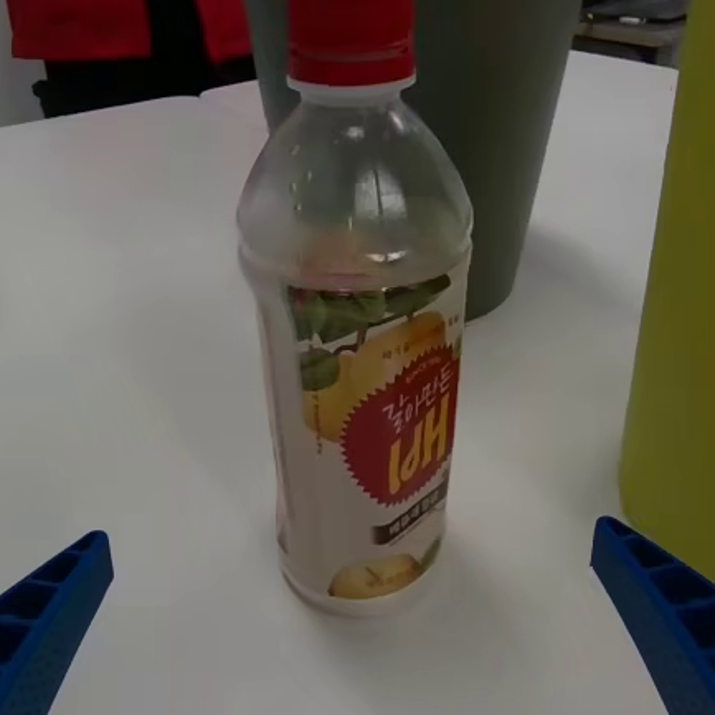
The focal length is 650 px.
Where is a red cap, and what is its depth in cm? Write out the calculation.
Pixel: (331, 27)
Edge pixels: (287, 29), (411, 26)
Size in the image = √((411 - 287)² + (29 - 26)²) = 124 px
Actual size ≈ 2.9 cm
Depth = focal length · actual size / size in the image = 650 · 2.9 / 124 = 15.2 cm
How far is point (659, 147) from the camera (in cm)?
66.9
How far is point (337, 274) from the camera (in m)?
0.17
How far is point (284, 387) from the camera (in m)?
0.19
